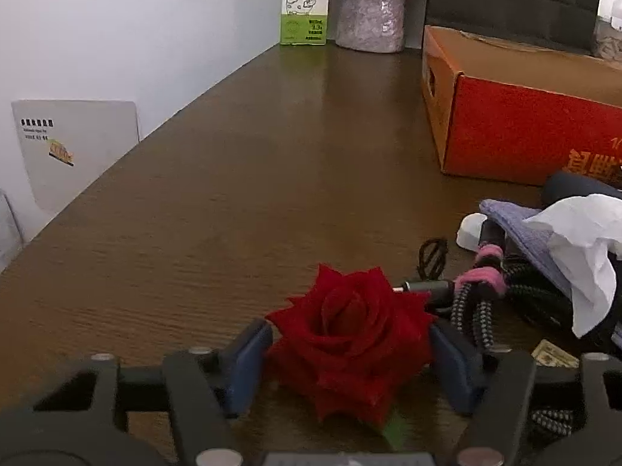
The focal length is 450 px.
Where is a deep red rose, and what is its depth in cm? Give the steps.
Pixel: (353, 342)
Edge pixels: (291, 297), (405, 381)
Size in the image = √((405 - 291)² + (381 - 297)²) = 142 px
Real size ≈ 4.5 cm
Distance = focal length · real size / size in the image = 450 · 4.5 / 142 = 14.3 cm
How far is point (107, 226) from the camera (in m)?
0.23
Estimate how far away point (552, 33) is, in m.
0.57
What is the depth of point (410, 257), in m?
0.23
